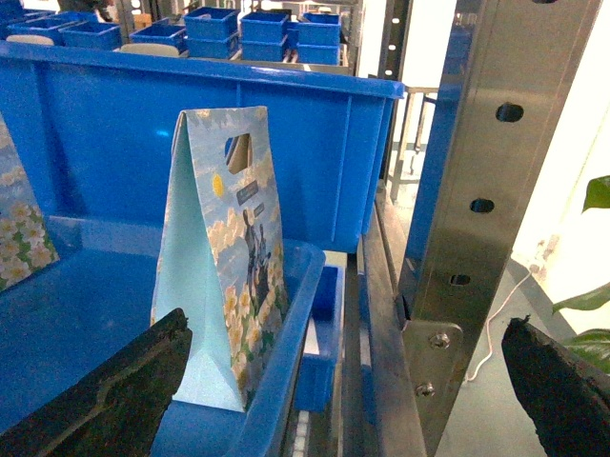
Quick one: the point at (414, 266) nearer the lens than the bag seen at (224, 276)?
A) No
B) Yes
A
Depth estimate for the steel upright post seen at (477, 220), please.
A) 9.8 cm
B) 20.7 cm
B
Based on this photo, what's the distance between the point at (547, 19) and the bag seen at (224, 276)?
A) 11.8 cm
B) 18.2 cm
B
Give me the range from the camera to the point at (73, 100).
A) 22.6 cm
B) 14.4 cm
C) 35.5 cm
C
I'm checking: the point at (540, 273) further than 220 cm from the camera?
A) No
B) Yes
A
